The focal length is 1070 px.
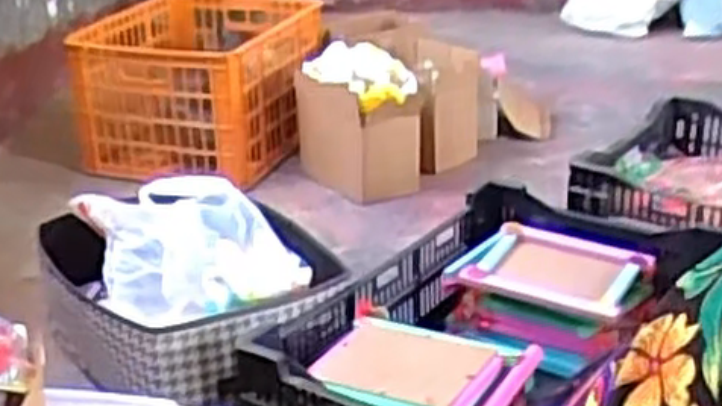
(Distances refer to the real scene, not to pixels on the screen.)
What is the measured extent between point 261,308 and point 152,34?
1512 mm

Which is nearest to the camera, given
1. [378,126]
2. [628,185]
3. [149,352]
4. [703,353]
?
[703,353]

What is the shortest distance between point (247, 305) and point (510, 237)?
0.432m

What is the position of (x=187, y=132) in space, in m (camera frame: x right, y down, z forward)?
(-0.379, -0.153, 2.309)

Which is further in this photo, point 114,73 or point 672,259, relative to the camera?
point 114,73

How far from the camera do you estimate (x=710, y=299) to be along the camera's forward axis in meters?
0.275

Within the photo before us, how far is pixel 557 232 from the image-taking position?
1576 millimetres

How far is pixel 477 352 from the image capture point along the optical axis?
1231mm

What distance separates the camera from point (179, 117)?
2297mm

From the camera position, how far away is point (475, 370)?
1.209 metres

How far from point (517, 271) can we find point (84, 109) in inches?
47.06

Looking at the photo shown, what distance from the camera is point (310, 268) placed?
4.640 ft

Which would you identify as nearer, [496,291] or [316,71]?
[496,291]

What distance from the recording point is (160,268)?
5.051ft

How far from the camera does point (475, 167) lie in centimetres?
231.4

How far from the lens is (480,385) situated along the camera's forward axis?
1185mm

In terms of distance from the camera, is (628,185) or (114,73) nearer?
(628,185)

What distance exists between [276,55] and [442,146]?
0.438 m

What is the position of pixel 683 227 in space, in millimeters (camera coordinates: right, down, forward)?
(460, 36, 1547)

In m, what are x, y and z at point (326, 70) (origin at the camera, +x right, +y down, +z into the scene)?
(-0.068, -0.261, 2.104)

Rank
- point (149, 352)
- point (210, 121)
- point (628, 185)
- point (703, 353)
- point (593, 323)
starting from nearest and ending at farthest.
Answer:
point (703, 353) → point (149, 352) → point (593, 323) → point (628, 185) → point (210, 121)

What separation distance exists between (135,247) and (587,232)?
26.21 inches

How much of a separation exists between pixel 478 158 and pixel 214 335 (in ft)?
3.748
